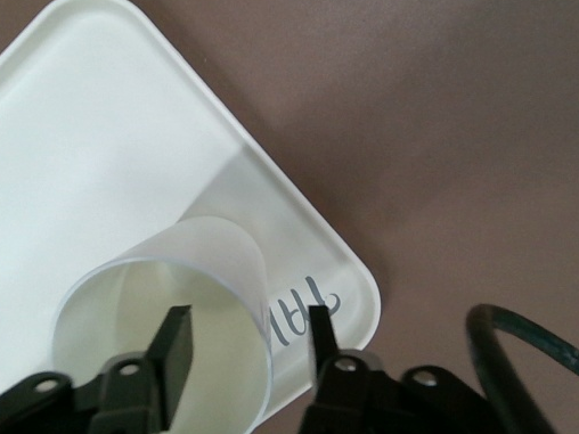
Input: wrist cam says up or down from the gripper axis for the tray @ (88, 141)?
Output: Up
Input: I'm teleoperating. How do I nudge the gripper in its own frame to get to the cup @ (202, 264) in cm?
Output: 1.6 cm left / 2.6 cm up / 0.4 cm back
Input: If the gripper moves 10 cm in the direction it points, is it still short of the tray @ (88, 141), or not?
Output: No
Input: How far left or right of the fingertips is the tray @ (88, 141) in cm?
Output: 8.3 cm left
